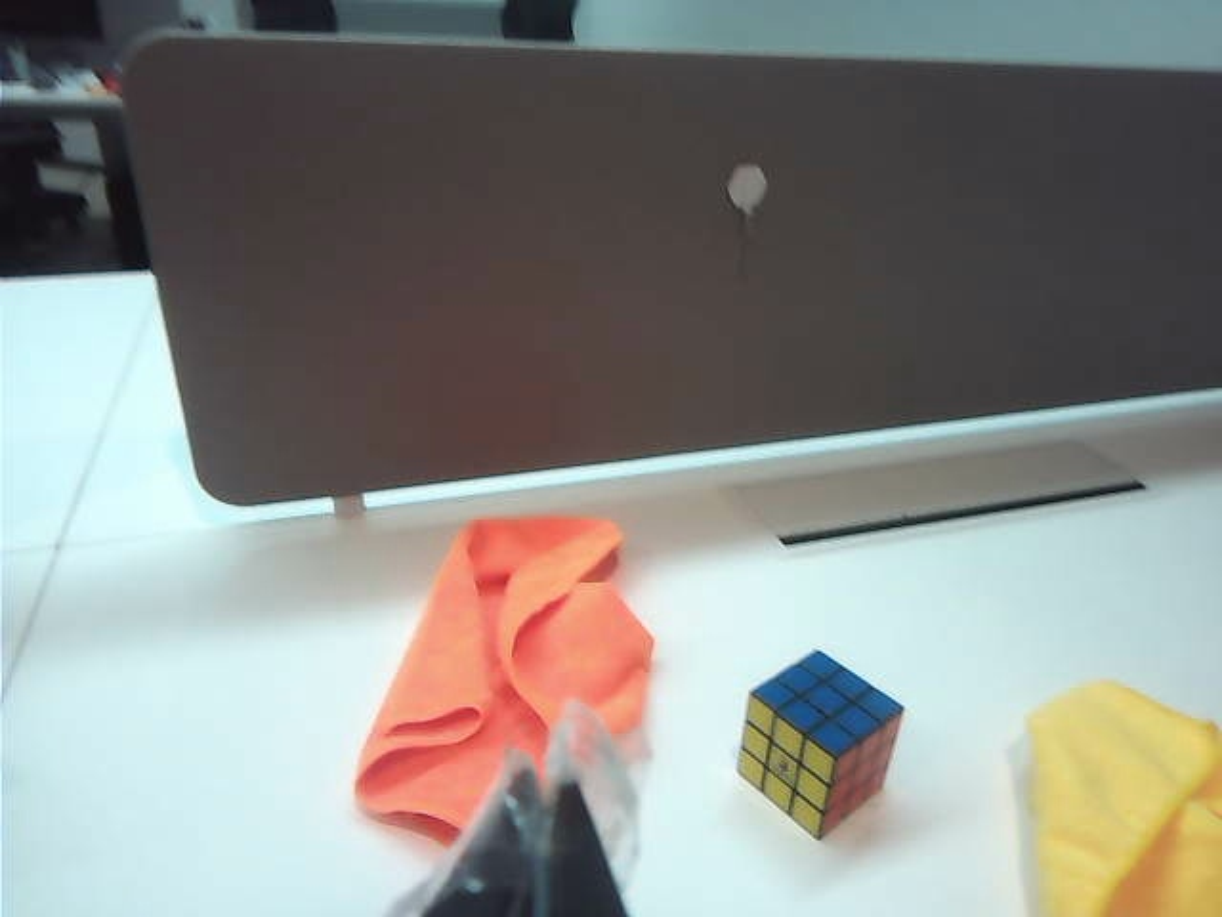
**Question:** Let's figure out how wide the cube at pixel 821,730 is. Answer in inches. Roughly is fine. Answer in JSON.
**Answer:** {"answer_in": 3}

